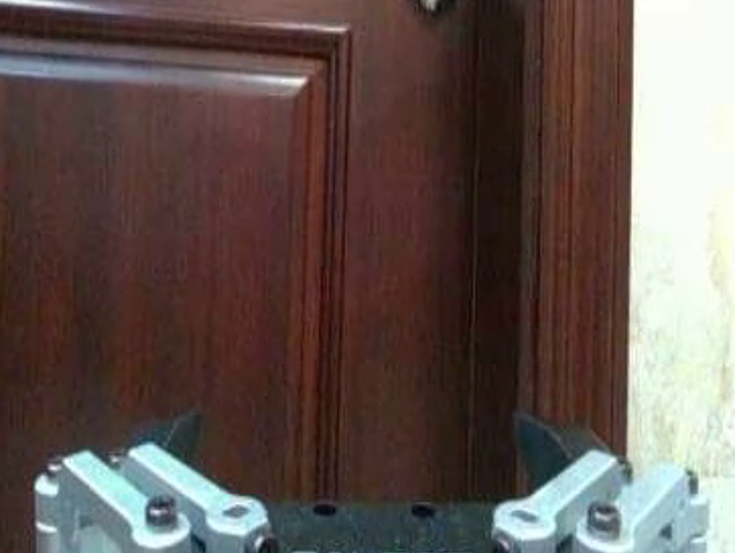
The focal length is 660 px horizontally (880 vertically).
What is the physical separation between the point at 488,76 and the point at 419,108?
0.200 ft

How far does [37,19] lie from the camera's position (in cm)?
49.3

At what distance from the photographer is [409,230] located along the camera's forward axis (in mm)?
566

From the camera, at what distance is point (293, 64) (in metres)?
0.541

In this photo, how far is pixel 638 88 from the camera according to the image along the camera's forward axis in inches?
19.71

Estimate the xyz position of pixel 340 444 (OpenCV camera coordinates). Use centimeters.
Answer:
(-2.4, 10.5, 56.5)

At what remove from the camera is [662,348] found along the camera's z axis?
20.21 inches

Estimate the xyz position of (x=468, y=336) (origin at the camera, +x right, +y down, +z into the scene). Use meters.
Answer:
(0.085, 0.037, 0.575)

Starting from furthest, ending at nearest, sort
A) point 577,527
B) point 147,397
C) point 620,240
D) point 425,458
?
point 425,458 → point 147,397 → point 620,240 → point 577,527

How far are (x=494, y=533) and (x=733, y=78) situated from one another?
0.483m

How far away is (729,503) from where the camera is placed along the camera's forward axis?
0.528 metres

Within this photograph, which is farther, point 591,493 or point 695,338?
point 695,338

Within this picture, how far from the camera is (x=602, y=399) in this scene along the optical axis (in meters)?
0.487

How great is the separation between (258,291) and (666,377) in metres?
0.320

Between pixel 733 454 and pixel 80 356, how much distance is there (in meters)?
0.512

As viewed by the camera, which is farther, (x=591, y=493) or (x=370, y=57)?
(x=370, y=57)

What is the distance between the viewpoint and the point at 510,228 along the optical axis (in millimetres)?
524

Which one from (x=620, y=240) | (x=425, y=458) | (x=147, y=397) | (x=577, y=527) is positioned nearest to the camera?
(x=577, y=527)

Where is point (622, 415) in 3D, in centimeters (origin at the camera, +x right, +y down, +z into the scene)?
(18.2, 7.4, 48.9)

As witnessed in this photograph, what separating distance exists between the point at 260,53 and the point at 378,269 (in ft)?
0.552

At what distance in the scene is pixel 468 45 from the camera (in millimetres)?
567

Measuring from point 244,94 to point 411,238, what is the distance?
0.168 m

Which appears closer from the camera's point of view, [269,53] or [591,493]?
[591,493]
